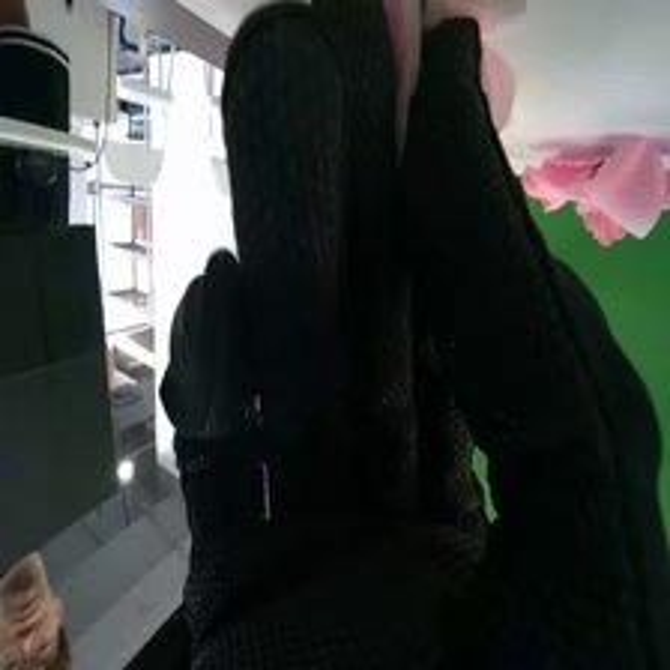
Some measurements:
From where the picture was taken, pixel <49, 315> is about 68 centimetres away.
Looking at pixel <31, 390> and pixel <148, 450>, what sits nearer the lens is pixel <31, 390>.
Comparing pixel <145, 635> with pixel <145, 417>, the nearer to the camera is pixel <145, 635>.
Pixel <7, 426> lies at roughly 64 centimetres from the camera.
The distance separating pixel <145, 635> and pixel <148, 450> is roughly 141 centimetres.
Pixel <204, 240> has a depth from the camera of 272 centimetres.
